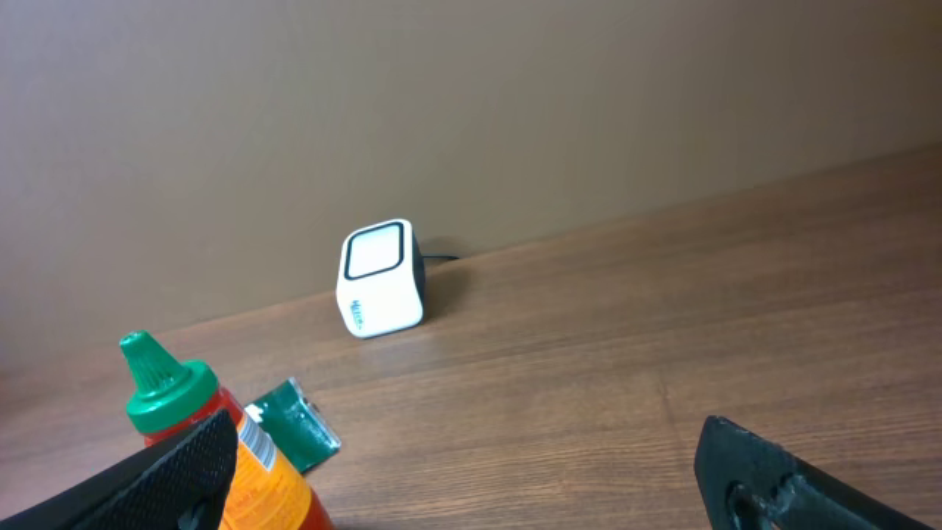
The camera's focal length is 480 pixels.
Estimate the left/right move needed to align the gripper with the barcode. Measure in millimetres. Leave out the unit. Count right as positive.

-109

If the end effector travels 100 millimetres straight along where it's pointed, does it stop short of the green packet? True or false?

true

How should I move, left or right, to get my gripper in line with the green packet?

left

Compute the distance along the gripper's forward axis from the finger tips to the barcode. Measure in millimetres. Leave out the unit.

110

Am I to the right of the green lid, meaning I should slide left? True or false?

true

